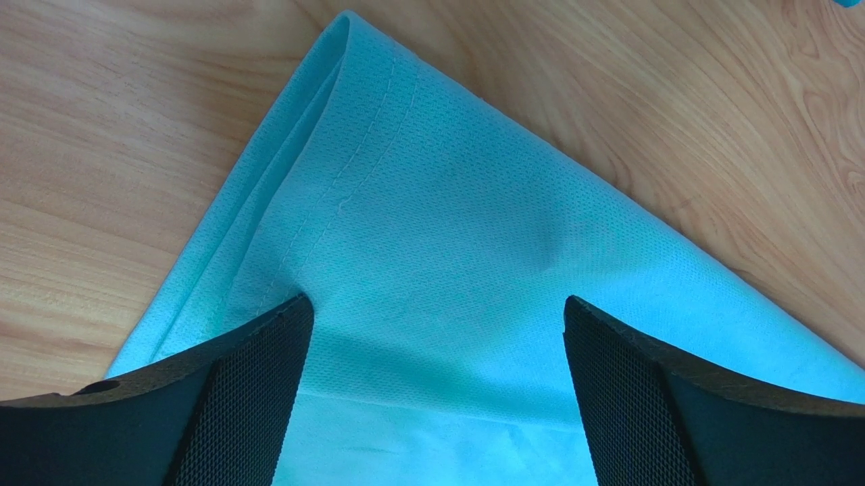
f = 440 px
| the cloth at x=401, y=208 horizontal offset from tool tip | Left 1.0 cm. |
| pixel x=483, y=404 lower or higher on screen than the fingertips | Lower. |
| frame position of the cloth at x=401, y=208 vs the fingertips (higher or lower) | Higher. |
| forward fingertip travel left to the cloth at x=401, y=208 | 1.1 cm. |
